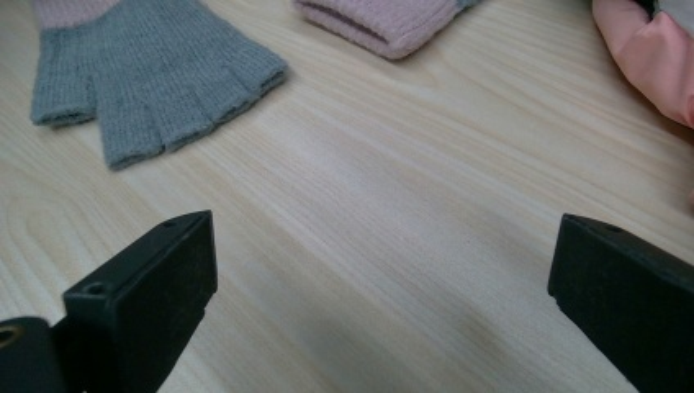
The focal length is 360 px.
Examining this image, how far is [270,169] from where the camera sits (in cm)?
15.6

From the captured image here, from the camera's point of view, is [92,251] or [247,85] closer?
[92,251]

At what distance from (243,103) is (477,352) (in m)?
0.144

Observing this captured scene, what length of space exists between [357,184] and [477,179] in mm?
50

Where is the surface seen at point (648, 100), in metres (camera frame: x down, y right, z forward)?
(-0.045, 0.141, 0.165)

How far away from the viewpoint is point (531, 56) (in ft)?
0.602

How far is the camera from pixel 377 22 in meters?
0.178

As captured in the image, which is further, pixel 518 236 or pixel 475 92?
pixel 475 92

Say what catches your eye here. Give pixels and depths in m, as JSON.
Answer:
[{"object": "grey fingerless glove", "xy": [156, 74], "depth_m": 0.179}, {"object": "pink padded glove", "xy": [645, 56], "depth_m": 0.153}]

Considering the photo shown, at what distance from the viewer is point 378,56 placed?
18.9 centimetres

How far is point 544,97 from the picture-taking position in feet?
0.556

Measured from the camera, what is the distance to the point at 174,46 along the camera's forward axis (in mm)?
188

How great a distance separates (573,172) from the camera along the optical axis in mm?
148

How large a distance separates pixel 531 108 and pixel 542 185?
4.3 cm

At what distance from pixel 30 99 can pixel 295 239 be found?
16.7 cm

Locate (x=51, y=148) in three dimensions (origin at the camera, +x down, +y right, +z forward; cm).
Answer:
(-2.3, -14.0, 16.8)

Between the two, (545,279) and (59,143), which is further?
(59,143)

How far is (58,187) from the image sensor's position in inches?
6.16
